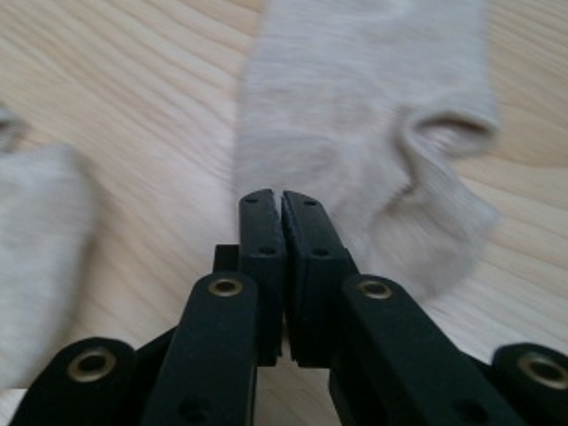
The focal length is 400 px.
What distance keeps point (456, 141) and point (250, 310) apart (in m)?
0.104

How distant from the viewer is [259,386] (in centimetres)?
10.0

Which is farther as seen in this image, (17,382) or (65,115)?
(65,115)

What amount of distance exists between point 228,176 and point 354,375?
0.073 meters

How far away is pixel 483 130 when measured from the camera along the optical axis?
14.1 cm

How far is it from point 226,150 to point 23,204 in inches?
2.43

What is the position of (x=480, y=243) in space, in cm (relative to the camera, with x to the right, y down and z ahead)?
(5.7, 0.9, 12.3)

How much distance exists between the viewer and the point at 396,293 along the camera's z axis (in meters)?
0.071

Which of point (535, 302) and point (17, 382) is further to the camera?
point (535, 302)

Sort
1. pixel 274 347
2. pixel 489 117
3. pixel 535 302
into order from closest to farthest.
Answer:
pixel 274 347 → pixel 535 302 → pixel 489 117

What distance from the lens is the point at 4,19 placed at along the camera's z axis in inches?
5.58

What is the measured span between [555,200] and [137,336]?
0.130m

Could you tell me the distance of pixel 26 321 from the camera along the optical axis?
3.89 inches

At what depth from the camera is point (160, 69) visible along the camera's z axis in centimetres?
13.9

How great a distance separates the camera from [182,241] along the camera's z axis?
11.4cm

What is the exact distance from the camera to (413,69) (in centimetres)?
14.9

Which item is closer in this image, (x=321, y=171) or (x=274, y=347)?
(x=274, y=347)

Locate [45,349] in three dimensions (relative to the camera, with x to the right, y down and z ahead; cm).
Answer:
(-6.2, 3.5, 9.8)

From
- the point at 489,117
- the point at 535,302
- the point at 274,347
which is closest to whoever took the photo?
the point at 274,347

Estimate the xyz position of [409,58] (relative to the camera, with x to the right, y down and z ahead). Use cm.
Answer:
(4.5, -5.6, 15.1)

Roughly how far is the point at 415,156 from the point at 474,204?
2.3 centimetres

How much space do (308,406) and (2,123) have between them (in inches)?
5.01

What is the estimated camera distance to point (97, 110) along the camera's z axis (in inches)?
5.08
